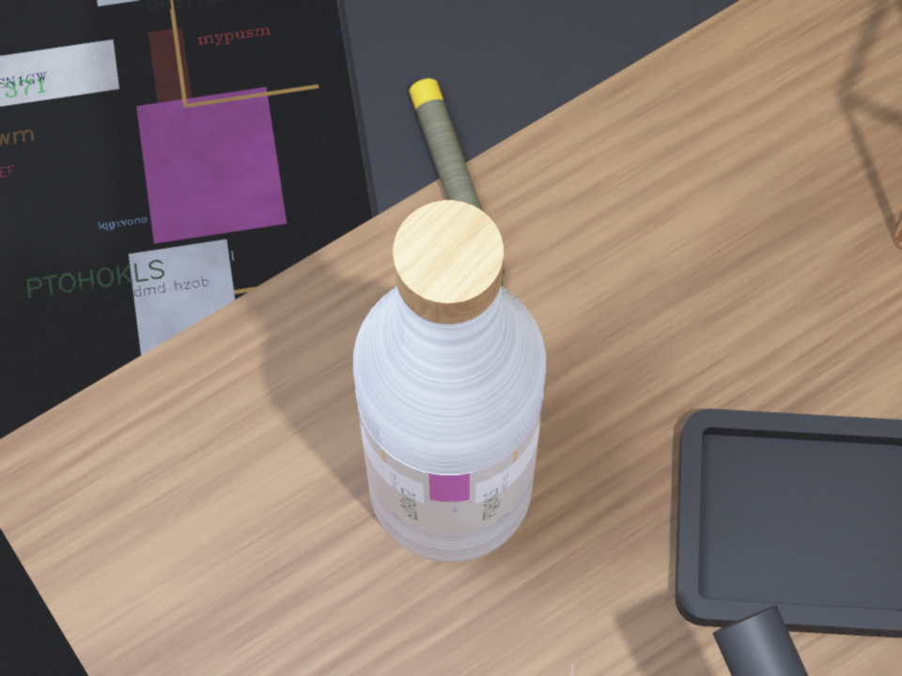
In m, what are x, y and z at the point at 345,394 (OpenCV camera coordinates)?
(-0.039, 0.021, 0.849)

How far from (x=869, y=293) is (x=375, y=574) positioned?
0.705ft

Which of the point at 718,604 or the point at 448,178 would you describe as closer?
the point at 718,604

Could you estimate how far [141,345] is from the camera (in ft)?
6.082

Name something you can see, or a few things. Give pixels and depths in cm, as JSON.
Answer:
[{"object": "bottle", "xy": [449, 390], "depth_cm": 67.2}]

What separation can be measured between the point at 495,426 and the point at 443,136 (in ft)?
0.680

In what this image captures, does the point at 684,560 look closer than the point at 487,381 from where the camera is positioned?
No

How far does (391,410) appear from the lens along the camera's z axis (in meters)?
0.691

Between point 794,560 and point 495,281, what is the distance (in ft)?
0.828

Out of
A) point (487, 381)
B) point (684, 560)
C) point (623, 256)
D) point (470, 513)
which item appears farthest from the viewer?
point (623, 256)

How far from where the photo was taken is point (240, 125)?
1.919m

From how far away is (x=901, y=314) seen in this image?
0.859m

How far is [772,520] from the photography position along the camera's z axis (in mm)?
829

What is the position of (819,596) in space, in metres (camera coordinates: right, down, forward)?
(0.133, 0.093, 0.820)

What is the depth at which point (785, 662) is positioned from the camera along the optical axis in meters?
0.692

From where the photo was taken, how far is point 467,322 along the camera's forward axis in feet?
2.080

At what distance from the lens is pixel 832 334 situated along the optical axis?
0.856 m
